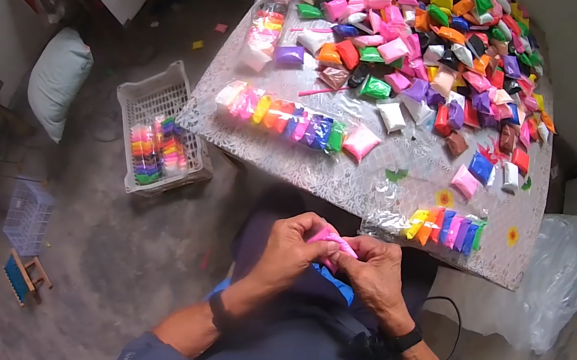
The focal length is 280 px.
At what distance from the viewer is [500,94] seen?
48.8 centimetres

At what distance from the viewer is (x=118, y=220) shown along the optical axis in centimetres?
107.3

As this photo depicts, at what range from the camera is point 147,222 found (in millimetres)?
1072

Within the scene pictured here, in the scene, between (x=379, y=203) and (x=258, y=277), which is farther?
(x=379, y=203)

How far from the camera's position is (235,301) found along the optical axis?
1.092ft

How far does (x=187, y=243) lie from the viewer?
1.08 m

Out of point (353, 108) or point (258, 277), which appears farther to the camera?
point (353, 108)

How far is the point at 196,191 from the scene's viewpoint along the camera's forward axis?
43.99 inches

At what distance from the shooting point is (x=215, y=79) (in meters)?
0.56

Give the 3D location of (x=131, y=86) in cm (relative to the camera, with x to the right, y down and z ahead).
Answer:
(-75.2, -44.2, 111.1)

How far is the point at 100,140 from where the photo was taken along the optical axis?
48.41 inches

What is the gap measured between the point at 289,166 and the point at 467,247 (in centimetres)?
39.6

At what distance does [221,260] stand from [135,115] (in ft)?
2.65

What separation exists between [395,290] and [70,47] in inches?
47.30

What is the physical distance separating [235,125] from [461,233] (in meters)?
0.50

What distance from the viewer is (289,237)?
0.35 meters

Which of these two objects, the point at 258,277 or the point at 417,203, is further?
the point at 417,203

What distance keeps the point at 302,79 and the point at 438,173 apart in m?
0.35

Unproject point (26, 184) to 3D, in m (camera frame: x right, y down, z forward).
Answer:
(-1.473, 0.063, 1.026)

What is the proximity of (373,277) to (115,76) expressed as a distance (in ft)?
5.47

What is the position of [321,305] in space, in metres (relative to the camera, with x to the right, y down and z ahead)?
(0.067, 0.242, 0.492)
